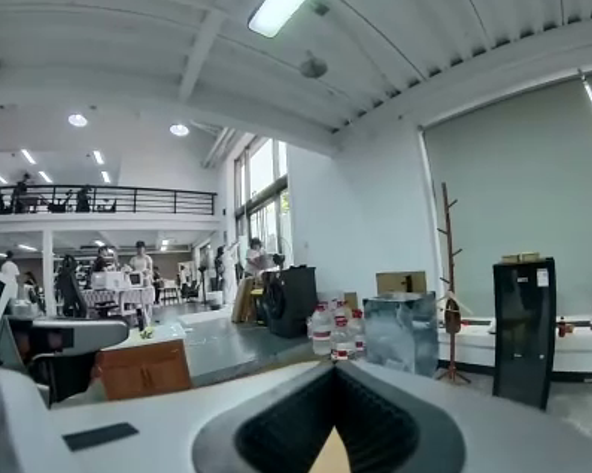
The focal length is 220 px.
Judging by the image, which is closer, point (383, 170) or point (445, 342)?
point (445, 342)

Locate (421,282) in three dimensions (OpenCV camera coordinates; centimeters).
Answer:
(121.6, 45.0, 195.3)

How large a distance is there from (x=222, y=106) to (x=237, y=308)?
3113mm

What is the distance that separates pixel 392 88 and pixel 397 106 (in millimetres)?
201

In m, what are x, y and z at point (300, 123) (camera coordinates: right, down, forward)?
(0.026, -1.391, 2.635)

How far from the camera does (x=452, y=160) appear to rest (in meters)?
1.901

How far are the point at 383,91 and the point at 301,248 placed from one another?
2.549m

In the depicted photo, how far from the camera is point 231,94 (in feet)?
6.990

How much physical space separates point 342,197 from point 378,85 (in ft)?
4.699

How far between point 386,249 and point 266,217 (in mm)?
3580

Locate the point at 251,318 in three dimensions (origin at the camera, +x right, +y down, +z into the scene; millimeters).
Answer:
(-792, 1395, 3749)

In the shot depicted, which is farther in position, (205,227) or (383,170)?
(205,227)

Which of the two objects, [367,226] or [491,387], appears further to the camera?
[367,226]

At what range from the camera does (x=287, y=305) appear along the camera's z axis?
2.692 metres

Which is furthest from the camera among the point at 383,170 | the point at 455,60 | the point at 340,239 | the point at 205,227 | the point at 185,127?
the point at 205,227

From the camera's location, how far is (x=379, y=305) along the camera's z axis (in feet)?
5.945

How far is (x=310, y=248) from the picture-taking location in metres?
3.518

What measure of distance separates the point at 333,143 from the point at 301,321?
2.390 m

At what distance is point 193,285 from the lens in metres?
7.819

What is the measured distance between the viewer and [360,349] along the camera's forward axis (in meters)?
2.027

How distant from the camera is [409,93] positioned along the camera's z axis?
199.9 cm

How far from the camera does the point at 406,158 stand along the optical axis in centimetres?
217.8

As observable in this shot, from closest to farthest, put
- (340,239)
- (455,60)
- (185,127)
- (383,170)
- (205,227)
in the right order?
(455,60), (383,170), (340,239), (185,127), (205,227)
